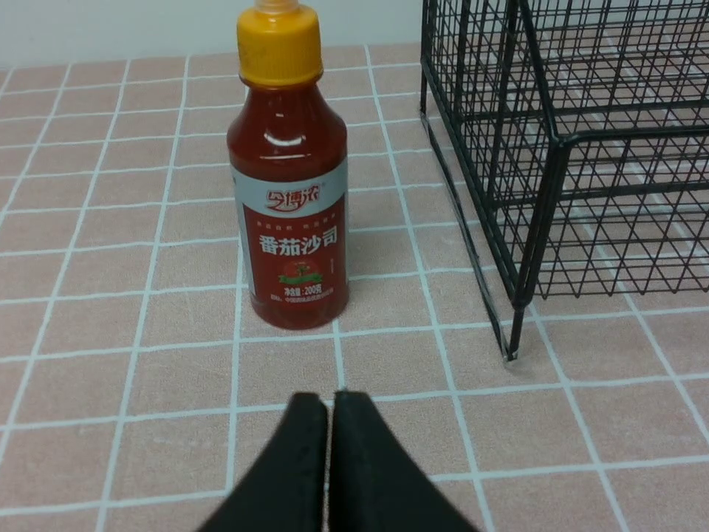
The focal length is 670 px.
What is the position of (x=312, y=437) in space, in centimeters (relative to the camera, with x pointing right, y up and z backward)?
(-0.6, -2.5, -9.5)

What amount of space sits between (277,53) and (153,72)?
33.1 centimetres

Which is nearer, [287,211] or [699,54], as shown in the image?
[287,211]

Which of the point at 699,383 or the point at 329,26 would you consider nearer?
the point at 699,383

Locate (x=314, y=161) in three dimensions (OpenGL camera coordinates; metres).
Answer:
(-0.016, 0.042, -0.266)

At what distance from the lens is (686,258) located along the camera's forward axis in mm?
367

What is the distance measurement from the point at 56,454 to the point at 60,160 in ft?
0.768

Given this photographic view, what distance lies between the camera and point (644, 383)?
11.96 inches

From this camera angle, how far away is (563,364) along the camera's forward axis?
311 millimetres

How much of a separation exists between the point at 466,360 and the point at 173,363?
137 millimetres

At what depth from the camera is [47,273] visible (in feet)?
1.159

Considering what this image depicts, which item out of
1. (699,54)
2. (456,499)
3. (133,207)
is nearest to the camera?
(456,499)

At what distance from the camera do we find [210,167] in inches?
16.99

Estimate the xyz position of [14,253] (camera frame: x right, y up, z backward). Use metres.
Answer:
(-0.191, 0.007, -0.366)

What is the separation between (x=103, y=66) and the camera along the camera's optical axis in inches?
21.20

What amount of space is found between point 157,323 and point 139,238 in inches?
2.80

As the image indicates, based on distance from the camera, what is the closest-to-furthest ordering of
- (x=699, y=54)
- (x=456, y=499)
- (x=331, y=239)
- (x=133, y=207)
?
(x=456, y=499)
(x=331, y=239)
(x=133, y=207)
(x=699, y=54)

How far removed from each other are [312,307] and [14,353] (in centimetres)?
14.4

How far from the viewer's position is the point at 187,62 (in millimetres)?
543

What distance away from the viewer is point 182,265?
36.0 centimetres

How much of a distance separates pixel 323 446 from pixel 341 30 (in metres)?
0.506

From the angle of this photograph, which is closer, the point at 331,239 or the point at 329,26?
the point at 331,239

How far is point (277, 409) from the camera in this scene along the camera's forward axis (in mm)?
289
